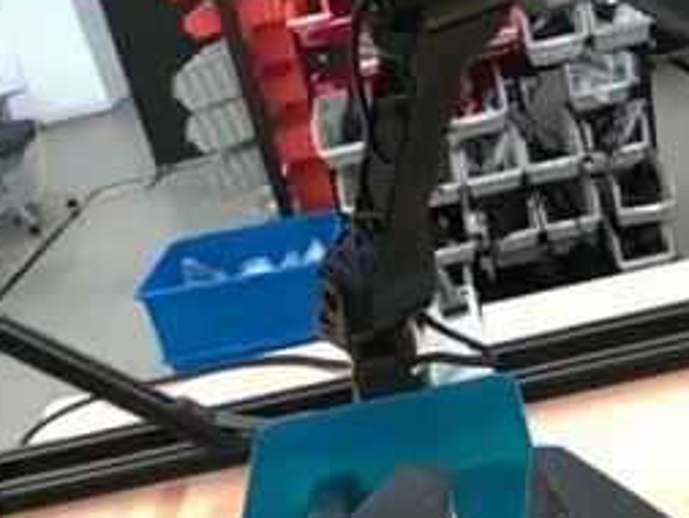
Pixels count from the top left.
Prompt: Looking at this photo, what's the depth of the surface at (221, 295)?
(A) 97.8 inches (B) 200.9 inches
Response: A

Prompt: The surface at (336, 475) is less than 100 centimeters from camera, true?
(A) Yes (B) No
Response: A

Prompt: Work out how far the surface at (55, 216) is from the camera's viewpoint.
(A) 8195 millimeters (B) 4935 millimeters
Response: B

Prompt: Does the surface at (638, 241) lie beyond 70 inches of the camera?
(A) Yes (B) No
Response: A

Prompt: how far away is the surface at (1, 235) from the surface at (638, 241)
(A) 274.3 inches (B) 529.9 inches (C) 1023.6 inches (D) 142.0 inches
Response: D

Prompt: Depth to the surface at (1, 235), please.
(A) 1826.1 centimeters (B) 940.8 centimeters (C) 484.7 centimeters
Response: C

